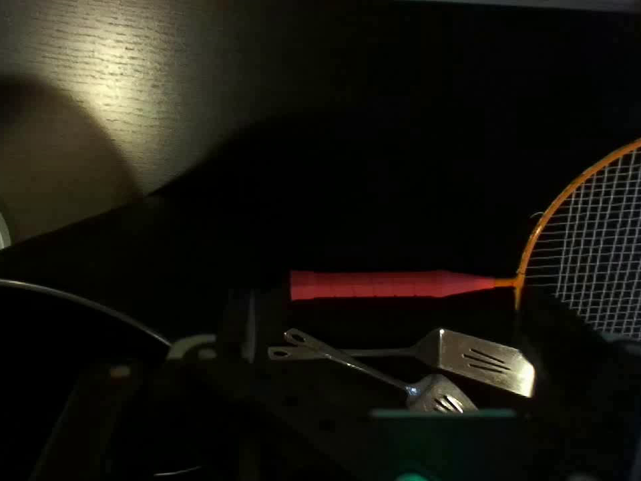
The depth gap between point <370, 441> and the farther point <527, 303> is 8.2 centimeters.
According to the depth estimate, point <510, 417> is 9.7 centimeters from the camera.
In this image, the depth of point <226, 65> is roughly 44.0 centimeters.
